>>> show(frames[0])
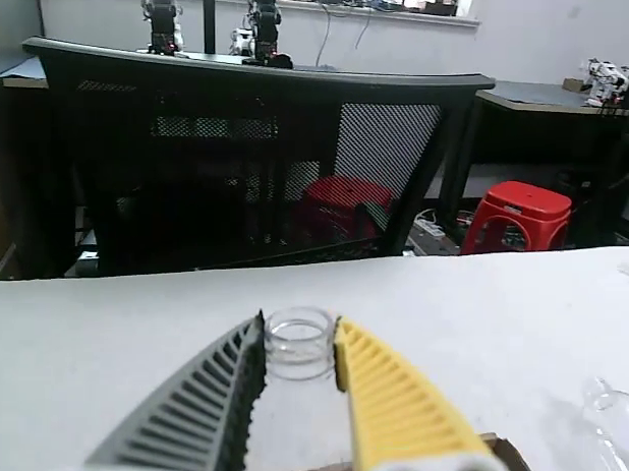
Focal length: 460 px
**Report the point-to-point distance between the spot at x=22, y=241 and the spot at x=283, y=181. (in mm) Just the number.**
1178

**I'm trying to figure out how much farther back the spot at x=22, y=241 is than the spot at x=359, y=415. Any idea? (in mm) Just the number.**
1292

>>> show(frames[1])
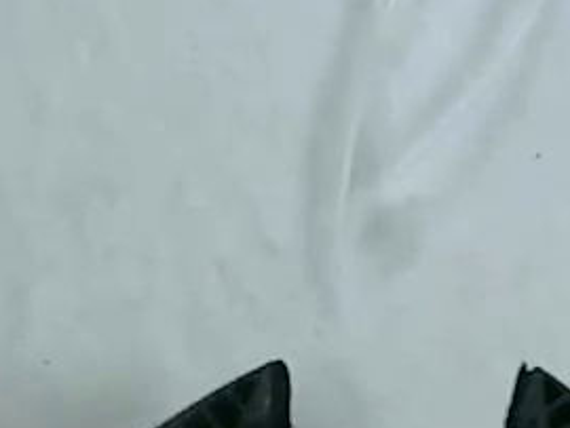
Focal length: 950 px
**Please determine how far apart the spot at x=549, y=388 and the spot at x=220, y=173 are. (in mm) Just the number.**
94

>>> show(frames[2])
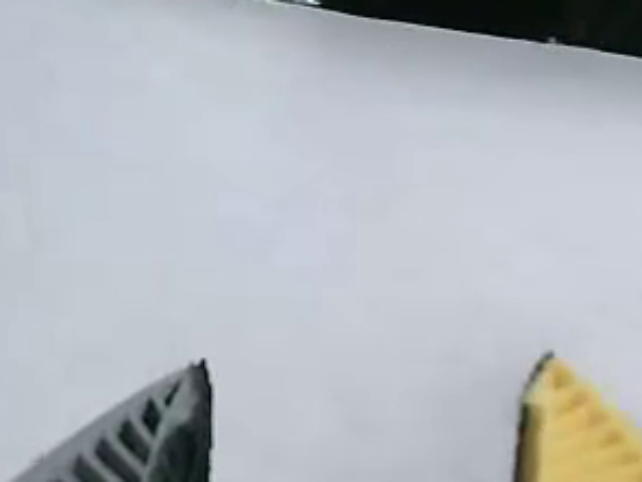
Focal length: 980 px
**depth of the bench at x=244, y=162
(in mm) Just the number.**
367

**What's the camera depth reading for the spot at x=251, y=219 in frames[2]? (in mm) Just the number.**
341

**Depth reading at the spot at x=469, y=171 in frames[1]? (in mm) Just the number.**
190

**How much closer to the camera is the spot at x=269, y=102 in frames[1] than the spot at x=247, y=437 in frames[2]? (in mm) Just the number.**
66

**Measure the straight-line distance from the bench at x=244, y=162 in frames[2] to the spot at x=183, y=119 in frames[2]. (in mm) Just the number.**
36

